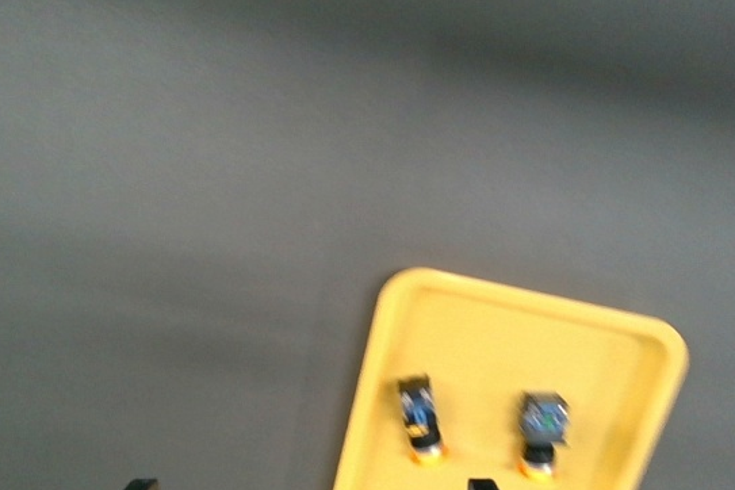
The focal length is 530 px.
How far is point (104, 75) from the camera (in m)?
0.442
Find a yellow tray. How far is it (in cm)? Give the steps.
Pixel: (489, 341)
Edges: (349, 418), (637, 485)
Size in pixels = sqrt((637 - 349)^2 + (485 - 418)^2) = 296 px
Physical size: about 27.1 cm
Distance = focal length * physical size / size in pixels = 530 * 27.1 / 296 = 48.5 cm
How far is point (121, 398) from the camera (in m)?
0.518
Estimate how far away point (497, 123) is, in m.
0.430
